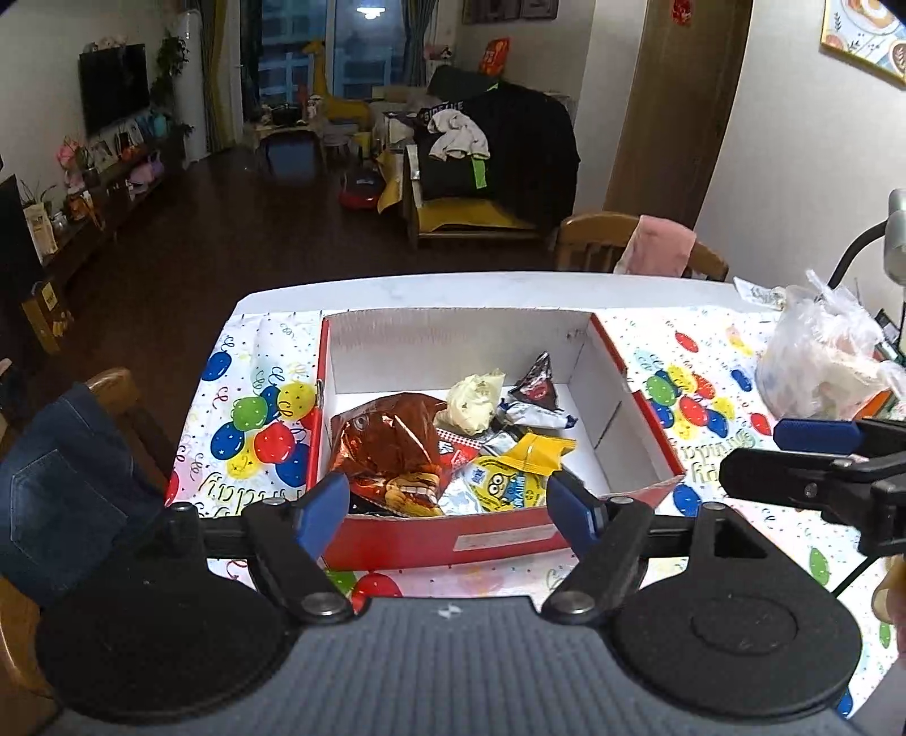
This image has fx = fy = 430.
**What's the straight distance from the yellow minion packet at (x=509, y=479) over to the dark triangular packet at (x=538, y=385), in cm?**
11.4 centimetres

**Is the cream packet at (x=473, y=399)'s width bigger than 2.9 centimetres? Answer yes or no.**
yes

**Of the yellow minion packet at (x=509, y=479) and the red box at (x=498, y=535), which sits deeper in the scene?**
the yellow minion packet

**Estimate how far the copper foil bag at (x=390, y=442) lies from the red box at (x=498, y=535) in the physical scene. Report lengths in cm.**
10.4 centimetres

